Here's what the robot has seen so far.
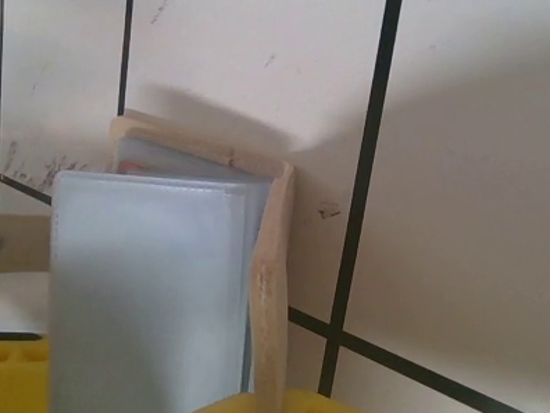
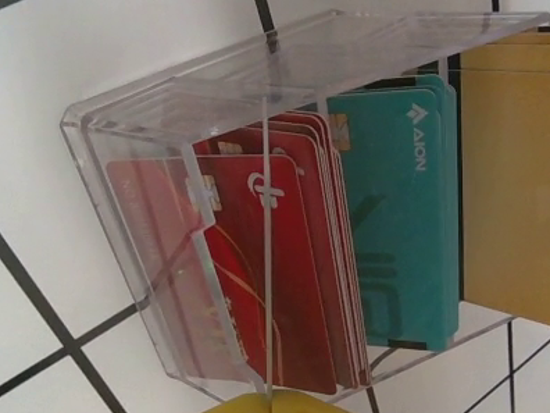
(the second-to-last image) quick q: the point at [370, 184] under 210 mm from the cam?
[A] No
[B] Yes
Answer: B
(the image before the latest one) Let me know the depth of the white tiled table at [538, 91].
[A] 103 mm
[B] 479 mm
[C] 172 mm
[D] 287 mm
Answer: A
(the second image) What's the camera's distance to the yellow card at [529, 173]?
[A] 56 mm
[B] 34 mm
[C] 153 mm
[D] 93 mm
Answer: C
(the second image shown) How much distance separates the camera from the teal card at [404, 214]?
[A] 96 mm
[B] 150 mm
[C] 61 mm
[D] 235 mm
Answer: B
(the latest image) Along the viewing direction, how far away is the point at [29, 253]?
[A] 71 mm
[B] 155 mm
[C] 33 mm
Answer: B
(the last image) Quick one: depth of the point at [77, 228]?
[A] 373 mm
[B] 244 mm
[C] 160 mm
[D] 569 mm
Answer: C
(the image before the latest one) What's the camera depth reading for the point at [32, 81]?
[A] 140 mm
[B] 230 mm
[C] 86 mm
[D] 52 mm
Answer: B
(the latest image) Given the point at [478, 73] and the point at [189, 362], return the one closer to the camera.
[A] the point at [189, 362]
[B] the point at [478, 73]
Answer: B
